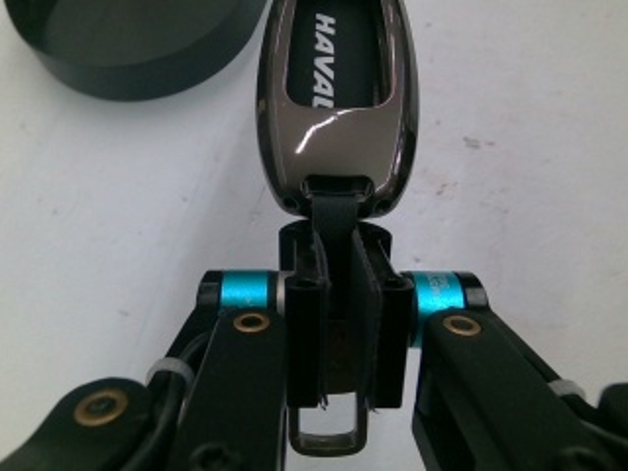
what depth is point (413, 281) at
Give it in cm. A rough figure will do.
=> 9 cm.
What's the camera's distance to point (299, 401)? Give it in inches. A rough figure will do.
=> 3 in.
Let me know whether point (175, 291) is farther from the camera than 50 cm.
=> No.
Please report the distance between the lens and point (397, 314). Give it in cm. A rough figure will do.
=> 8 cm.
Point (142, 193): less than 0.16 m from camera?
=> No.
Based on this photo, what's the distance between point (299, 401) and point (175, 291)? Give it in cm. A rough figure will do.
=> 14 cm.
